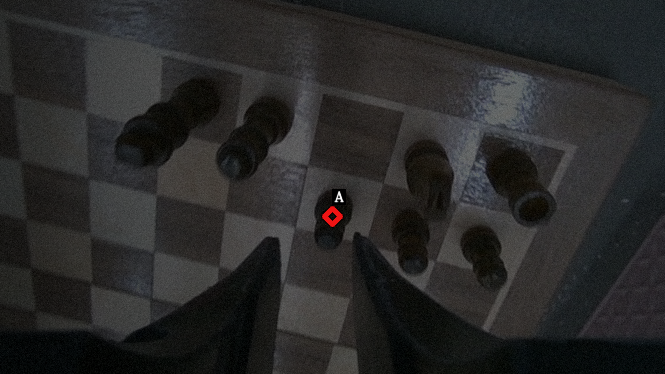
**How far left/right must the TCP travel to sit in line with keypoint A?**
5mm to the right

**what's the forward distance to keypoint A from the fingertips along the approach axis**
20mm

